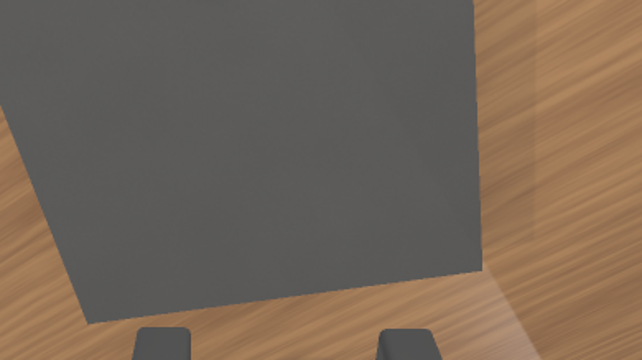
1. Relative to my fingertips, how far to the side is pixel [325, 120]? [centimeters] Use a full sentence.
Centering the tool tip on pixel [325, 120] calls for a sideways translation of 1.3 cm right.
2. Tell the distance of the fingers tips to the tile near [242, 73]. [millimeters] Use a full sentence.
Measured from the fingertips, the tile near [242, 73] is 59 mm away.
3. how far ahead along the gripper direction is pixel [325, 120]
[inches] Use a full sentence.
Projected onto the approach axis, the distance from the fingertips to pixel [325, 120] comes to 1.9 in.
